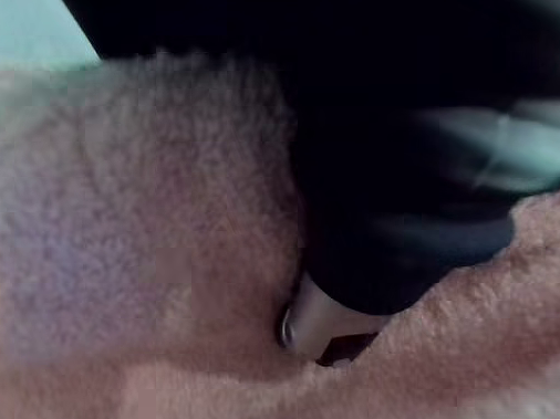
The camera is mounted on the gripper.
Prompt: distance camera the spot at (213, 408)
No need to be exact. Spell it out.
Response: Twelve centimetres.

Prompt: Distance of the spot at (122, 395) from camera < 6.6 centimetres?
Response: No.

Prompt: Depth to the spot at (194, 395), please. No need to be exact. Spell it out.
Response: Twelve centimetres.

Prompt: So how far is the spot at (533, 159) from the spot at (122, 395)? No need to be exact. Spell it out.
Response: Fifteen centimetres.

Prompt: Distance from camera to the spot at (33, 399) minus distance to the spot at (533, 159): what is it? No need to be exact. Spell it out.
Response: Seven centimetres.

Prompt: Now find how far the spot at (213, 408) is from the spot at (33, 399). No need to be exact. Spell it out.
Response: Eight centimetres.

